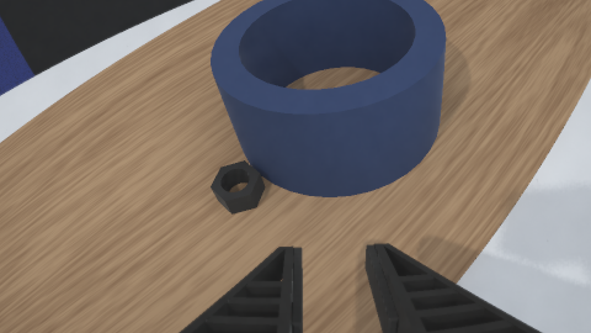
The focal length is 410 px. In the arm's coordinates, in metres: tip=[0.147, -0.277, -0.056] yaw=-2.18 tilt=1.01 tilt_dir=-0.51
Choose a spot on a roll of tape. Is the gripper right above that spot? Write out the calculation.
Roll of tape: at (340, 121)
Going straight down, the gripper lands at: (346, 311)
Offset right in the picture ≈ 0.004 m
Offset up in the picture ≈ 0.049 m
Picture right, in the arm's axes = (cos(yaw), sin(yaw)) = (cos(-2.18), sin(-2.18)) = (-0.572, -0.820)
Picture up, in the arm's axes = (-sin(yaw), cos(yaw)) = (0.820, -0.572)
Move = offset right × picture right + offset up × picture up = 0.004 × (-0.572, -0.820) + 0.049 × (0.820, -0.572) = (0.038, -0.031) m
New position = tip + move = (0.147, -0.277) + (0.038, -0.031) = (0.185, -0.308) m
Length of the move = √(0.038² + (-0.031)²) = 0.049 m
Lined up (within 0.02 m)? 0.049 ≥ 0.02, so no
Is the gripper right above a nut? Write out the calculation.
Nut: at (237, 178)
Going straight down, the gripper lands at: (346, 311)
Offset right in the picture ≈ -0.044 m
Offset up in the picture ≈ 0.062 m
Picture right, in the arm's axes = (cos(yaw), sin(yaw)) = (cos(-2.18), sin(-2.18)) = (-0.572, -0.820)
Picture up, in the arm's axes = (-sin(yaw), cos(yaw)) = (0.820, -0.572)
Move = offset right × picture right + offset up × picture up = -0.044 × (-0.572, -0.820) + 0.062 × (0.820, -0.572) = (0.076, 0.001) m
New position = tip + move = (0.147, -0.277) + (0.076, 0.001) = (0.223, -0.276) m
Length of the move = √(0.076² + 0.001²) = 0.076 m
Lined up (within 0.02 m)? 0.076 ≥ 0.02, so no
